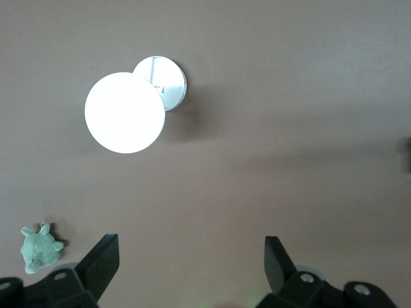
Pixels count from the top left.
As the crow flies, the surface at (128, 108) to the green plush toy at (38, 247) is fifty centimetres.
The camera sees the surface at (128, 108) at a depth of thirty-six centimetres.
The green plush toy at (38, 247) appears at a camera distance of sixty-two centimetres.
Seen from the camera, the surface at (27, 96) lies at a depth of fifty-eight centimetres.
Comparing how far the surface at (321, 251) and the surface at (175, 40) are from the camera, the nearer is the surface at (175, 40).
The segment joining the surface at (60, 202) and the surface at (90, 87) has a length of thirty-one centimetres.
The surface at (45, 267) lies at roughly sixty-eight centimetres from the camera.
